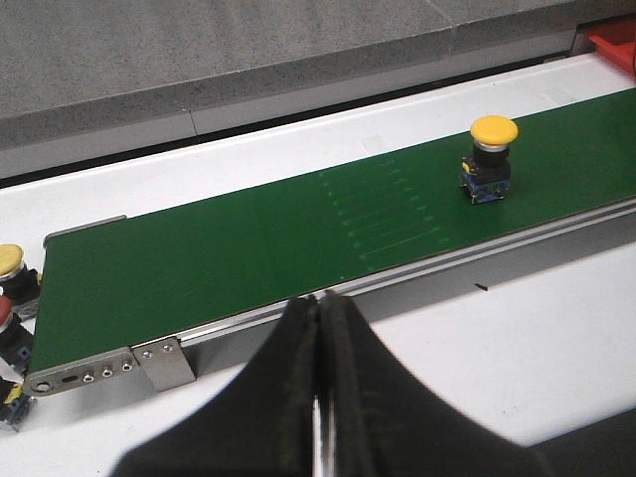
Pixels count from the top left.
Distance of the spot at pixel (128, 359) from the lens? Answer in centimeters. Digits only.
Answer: 37.5
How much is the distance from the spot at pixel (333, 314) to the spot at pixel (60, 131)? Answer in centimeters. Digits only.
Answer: 62.1
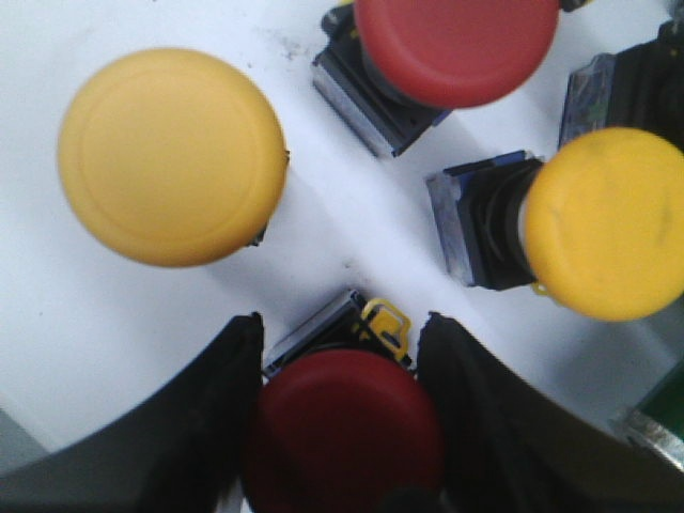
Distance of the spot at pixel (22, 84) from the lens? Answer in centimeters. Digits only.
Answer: 15.5
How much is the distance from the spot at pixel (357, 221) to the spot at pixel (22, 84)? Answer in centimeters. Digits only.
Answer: 10.8
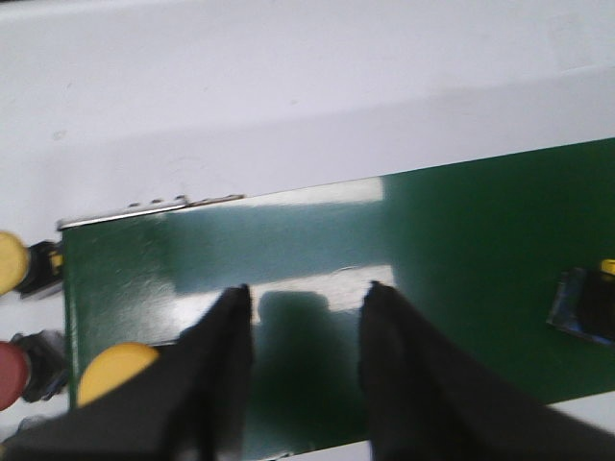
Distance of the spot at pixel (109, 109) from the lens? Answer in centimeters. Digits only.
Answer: 37.0
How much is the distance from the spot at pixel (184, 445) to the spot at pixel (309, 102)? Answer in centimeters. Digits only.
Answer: 33.0
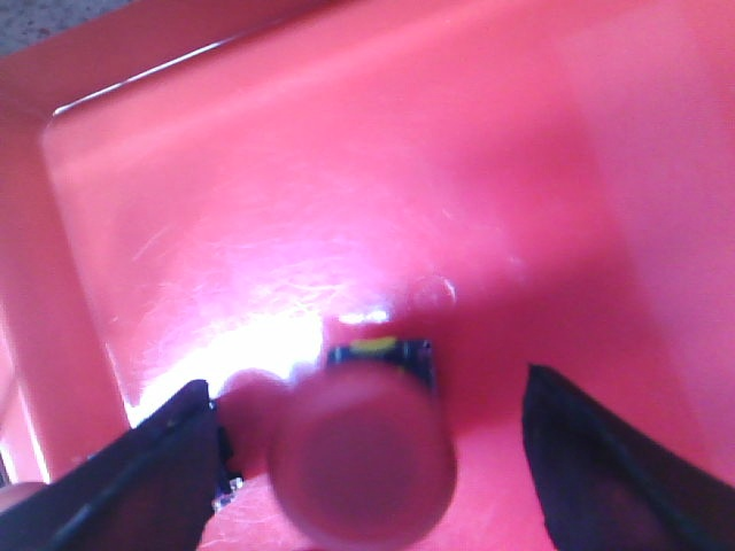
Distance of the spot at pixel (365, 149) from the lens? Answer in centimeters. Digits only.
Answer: 18.9
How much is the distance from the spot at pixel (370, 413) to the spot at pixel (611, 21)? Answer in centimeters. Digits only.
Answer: 14.9
